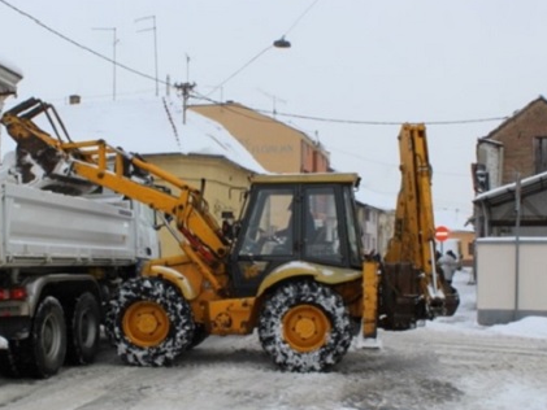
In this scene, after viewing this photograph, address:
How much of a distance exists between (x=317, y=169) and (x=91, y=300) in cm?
4315

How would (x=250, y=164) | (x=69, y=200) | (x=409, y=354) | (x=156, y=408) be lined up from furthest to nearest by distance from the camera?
(x=250, y=164) → (x=409, y=354) → (x=69, y=200) → (x=156, y=408)

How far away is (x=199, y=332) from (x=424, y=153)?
3.71 meters

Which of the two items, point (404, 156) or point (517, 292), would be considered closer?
point (404, 156)

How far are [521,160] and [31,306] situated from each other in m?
33.9

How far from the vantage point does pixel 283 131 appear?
144 ft

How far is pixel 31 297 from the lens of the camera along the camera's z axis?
7986 millimetres

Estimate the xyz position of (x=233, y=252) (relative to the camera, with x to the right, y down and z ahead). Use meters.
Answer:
(-0.51, 0.60, 9.82)

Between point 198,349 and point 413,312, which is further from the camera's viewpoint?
point 198,349

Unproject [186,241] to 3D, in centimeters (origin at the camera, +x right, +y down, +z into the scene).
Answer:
(-113, 48, 1009)

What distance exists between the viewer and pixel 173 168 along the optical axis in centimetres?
2773

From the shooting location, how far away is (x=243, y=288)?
9747 millimetres

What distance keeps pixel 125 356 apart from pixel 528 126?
3264 cm

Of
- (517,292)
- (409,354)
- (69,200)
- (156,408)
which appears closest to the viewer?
(156,408)

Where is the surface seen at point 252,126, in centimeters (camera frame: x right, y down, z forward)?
(-118, -442, 4402)

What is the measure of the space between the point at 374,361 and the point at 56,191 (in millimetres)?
5014

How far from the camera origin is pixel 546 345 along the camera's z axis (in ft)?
41.8

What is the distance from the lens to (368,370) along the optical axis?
9.50m

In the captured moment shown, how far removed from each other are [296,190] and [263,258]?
96 cm

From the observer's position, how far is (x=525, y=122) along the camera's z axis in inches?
1518

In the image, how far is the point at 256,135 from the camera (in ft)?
145

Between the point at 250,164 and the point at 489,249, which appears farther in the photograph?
the point at 250,164

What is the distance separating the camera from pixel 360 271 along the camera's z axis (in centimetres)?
959
